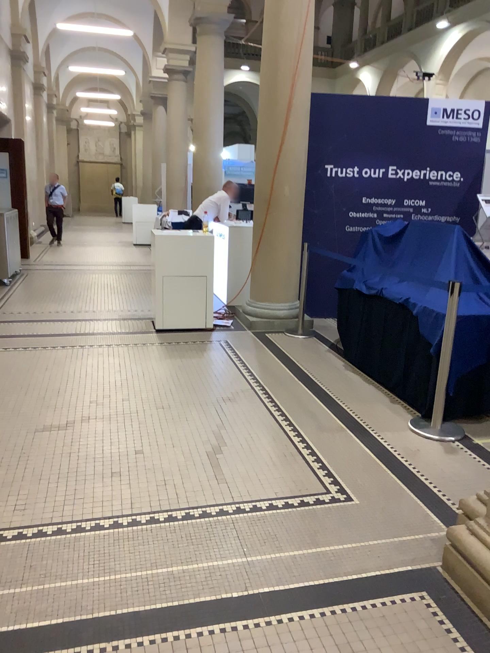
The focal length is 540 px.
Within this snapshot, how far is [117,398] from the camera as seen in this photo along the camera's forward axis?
12.2ft

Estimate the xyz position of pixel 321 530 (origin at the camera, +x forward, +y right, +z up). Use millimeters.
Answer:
(2375, 339, -923)

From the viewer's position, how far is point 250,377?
421cm

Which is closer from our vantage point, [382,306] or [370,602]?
[370,602]

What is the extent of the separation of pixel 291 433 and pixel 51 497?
4.61ft

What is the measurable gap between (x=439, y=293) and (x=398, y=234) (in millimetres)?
1003

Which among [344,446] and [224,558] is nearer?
[224,558]

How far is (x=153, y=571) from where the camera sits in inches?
81.9

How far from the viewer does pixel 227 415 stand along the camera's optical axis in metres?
3.52

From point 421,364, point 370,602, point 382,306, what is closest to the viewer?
point 370,602

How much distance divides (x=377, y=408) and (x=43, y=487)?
86.0 inches

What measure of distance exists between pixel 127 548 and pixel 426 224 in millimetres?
3240

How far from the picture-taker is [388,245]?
4555 mm

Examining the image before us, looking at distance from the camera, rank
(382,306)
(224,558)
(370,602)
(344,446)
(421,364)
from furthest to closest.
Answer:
1. (382,306)
2. (421,364)
3. (344,446)
4. (224,558)
5. (370,602)

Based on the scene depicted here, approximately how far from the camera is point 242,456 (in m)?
3.00

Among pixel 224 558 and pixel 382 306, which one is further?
pixel 382 306

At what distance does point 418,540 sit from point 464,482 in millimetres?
618

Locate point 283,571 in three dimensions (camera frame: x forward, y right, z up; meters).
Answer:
(2.10, 0.15, -0.98)

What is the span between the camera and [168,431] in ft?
10.7

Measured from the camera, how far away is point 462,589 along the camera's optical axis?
2.02 m

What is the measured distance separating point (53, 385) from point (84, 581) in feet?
6.92

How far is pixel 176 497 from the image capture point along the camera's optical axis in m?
2.58

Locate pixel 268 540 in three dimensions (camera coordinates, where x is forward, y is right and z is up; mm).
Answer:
(2291, 101, -934)
